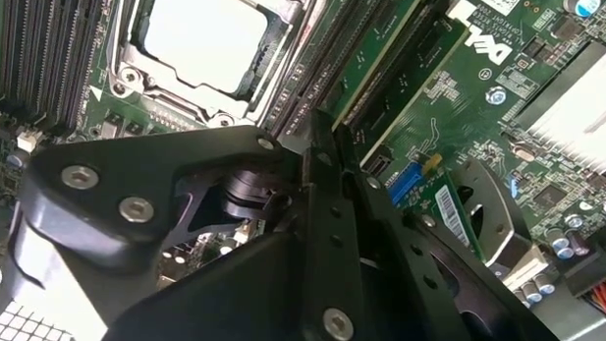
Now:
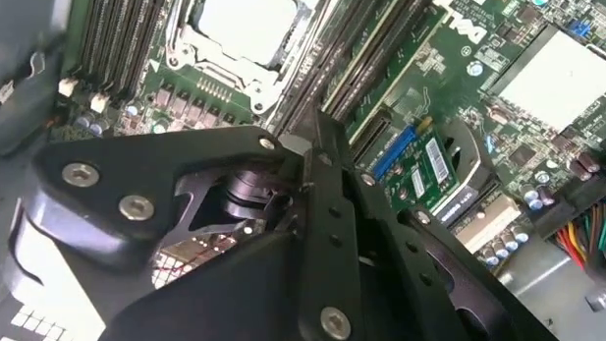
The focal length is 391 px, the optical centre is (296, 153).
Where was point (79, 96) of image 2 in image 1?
[2, 132]
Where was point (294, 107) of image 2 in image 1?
hidden
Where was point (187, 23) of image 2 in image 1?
[130, 41]
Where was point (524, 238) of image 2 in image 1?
[550, 289]
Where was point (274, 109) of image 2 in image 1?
hidden
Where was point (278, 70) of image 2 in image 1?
[249, 98]
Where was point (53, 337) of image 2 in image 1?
out of view
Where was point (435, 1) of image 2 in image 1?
[449, 14]
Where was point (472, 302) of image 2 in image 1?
on the gripper
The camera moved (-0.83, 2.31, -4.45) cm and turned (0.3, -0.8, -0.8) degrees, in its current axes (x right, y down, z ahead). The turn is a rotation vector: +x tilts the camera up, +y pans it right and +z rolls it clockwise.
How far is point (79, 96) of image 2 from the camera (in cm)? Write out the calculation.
Match in image 1: (2, 132)
Lens distortion: small
With the camera's turn undone = (2, 132) rotated by (-0.3, 0.8, 0.8) degrees = (11, 130)
Disparity in x = 11 - 79 = -68 px
Pixels from centre = 11 - 296 = -285 px
Depth = (focal length * move right - pixels from centre * move ahead) / disparity = (391 * (-0.83) - (-285) * (-4.45)) / (-68) = (-324.53 - 1268.25) / (-68) = -1592.78 / (-68) = 23.4 cm
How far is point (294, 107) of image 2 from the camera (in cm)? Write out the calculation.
Match in image 1: hidden, so can't triangulate
Depth by eye: about 23.4 cm
